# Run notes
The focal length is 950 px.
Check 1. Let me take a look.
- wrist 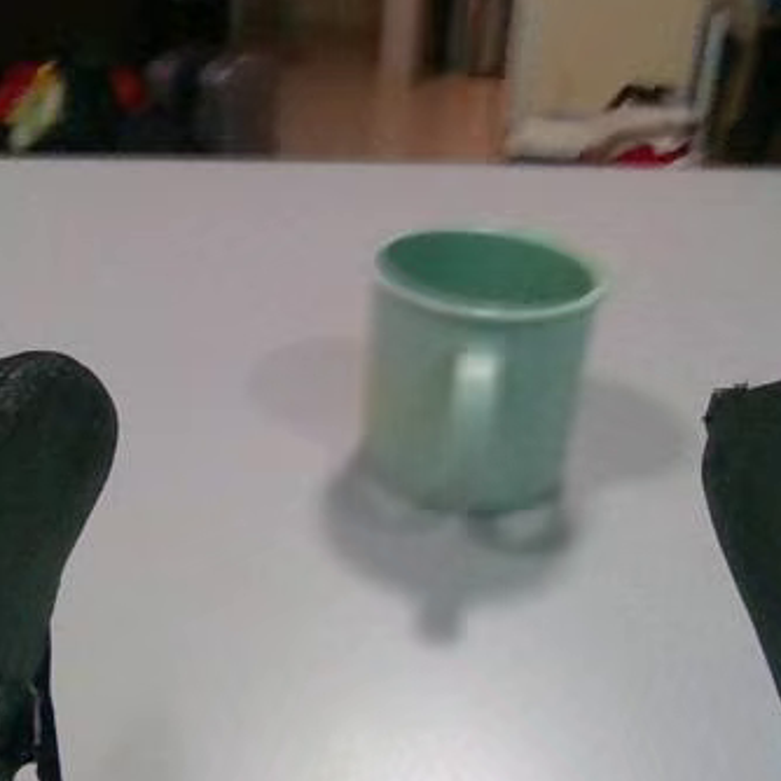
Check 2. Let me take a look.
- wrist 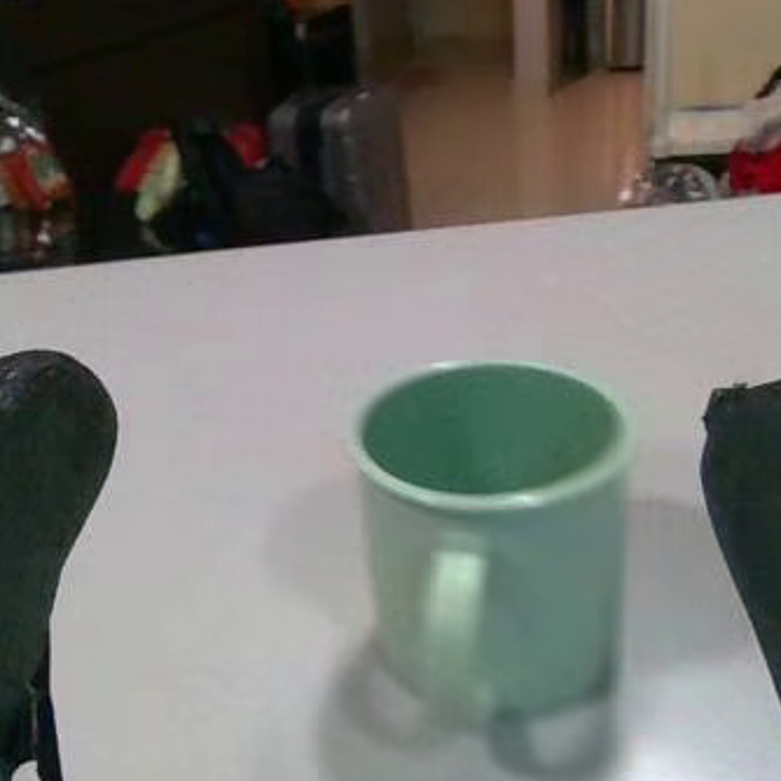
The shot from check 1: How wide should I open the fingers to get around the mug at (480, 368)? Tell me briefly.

From the image, the width of the mug at (480, 368) is estimated at 7.3 cm.

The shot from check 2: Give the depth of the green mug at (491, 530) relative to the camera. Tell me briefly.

Measured from the camera, the green mug at (491, 530) is 23.9 cm away.

